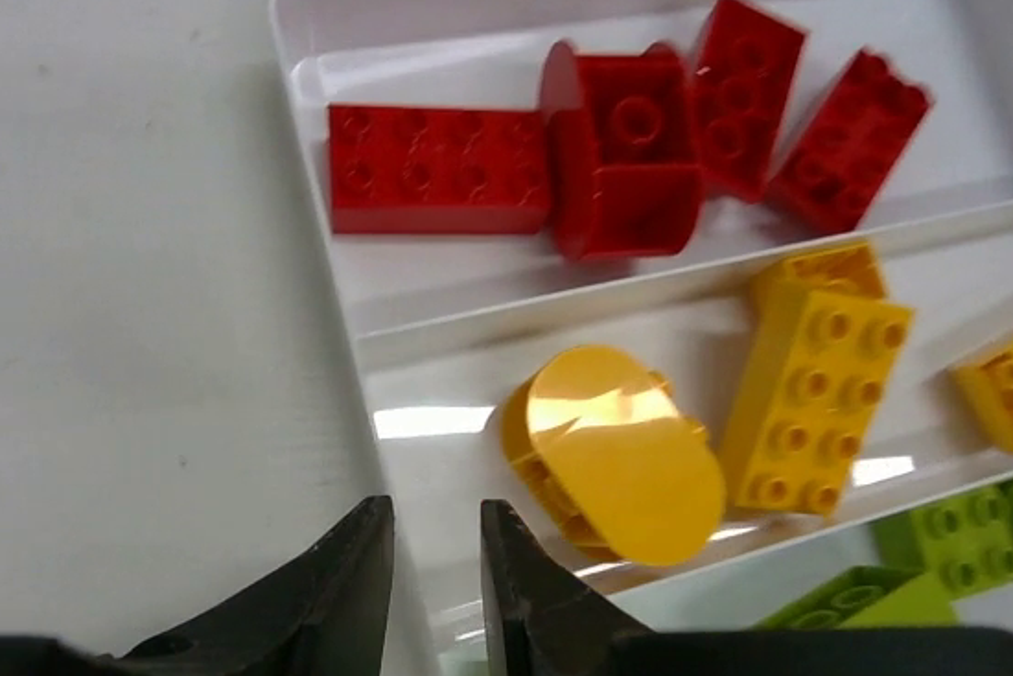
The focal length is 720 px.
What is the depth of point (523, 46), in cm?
23.3
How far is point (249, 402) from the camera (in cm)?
20.4
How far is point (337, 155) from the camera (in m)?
0.193
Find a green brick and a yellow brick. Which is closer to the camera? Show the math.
Green brick: pixel (958, 536), depth ≈ 21.4 cm
Yellow brick: pixel (827, 347), depth ≈ 18.9 cm
Depths: 18.9 < 21.4
Answer: yellow brick
